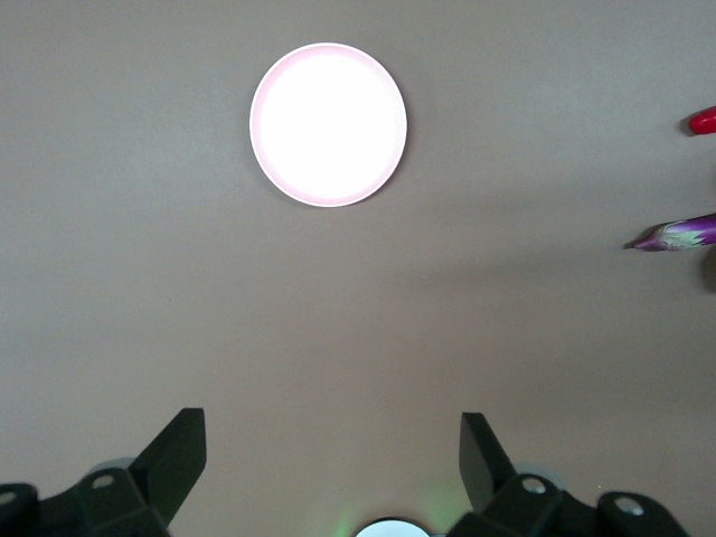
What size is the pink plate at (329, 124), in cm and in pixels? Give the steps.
Actual size: about 19.9 cm
Edge pixels: (328, 43), (328, 207)
Apparent size = 207 - 43 = 164 px
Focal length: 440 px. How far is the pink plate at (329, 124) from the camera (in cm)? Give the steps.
Distance from the camera = focal length * actual size / apparent size = 440 * 19.9 / 164 = 53.4 cm
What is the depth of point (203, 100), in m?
0.562
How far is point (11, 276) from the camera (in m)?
0.620
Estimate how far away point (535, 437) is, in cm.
66.8
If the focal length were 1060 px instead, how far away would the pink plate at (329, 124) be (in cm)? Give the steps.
Distance from the camera = focal length * actual size / apparent size = 1060 * 19.9 / 164 = 128.6 cm
